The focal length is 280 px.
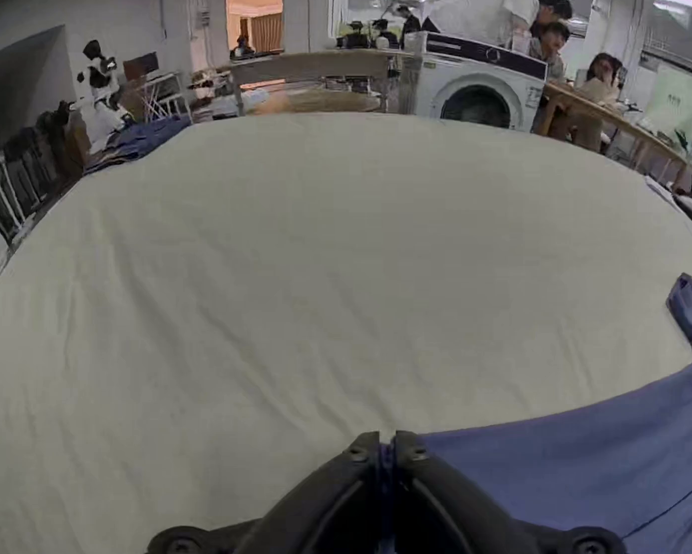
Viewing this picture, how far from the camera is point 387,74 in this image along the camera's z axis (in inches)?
45.57

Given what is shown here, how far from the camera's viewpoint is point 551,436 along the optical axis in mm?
124

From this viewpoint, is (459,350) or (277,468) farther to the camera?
(459,350)

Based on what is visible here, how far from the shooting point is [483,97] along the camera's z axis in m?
1.044

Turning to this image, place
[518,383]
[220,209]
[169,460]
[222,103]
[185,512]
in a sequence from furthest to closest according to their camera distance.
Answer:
[222,103] → [220,209] → [518,383] → [169,460] → [185,512]

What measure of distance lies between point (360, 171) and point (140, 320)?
337 mm

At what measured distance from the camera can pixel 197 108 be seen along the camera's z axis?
330.9cm

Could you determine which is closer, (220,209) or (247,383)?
(247,383)

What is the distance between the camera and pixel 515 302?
22.3 cm

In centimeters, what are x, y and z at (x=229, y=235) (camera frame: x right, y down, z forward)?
(-12.7, -4.7, 29.5)

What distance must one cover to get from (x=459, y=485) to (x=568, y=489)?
12.4 cm

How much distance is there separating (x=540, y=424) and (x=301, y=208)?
1.022 ft

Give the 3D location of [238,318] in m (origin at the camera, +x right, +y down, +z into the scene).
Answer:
(-0.086, 0.032, 0.217)

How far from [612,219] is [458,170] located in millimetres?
308

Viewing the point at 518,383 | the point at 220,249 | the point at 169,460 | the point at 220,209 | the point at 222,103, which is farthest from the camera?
the point at 222,103

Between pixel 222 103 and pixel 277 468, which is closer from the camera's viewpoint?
pixel 277 468

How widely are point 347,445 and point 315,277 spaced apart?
0.464 feet

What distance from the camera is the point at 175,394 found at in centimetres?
17.2

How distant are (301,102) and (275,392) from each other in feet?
5.537

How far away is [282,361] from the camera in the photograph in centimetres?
19.1

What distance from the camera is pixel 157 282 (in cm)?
24.9

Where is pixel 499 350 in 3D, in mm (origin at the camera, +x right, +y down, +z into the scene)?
(116, 55, 190)

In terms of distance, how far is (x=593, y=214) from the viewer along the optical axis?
35.9 cm
